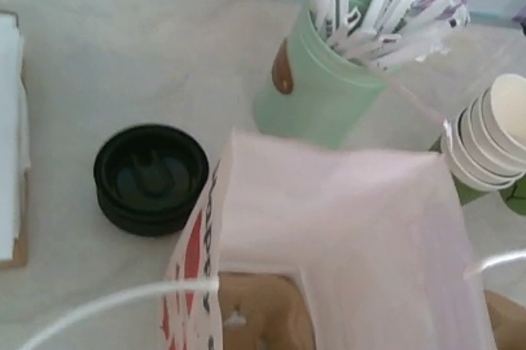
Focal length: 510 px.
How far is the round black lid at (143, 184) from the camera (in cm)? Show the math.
True size ≈ 9.3 cm
Endpoints: (122, 227), (172, 128)
Size in pixels = √((172 - 122)² + (227 - 128)²) = 111 px
Depth = focal length × true size / size in pixels = 510 × 9.3 / 111 = 42.7 cm
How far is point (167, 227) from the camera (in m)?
0.425
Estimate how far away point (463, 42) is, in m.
0.763
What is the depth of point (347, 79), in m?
0.434
